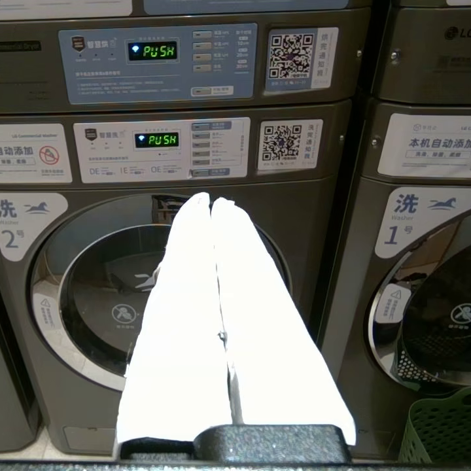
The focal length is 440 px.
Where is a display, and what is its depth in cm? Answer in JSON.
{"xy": [142, 51], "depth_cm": 62.3}
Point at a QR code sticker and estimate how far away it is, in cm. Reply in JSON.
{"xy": [291, 46], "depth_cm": 62.9}
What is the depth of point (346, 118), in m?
0.718
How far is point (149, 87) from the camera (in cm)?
65.3
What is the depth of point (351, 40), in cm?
63.6
